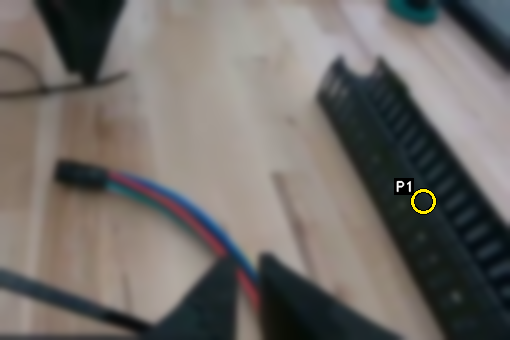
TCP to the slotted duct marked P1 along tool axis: 0.136 meters.
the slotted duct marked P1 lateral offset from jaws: Right by 0.134 meters.
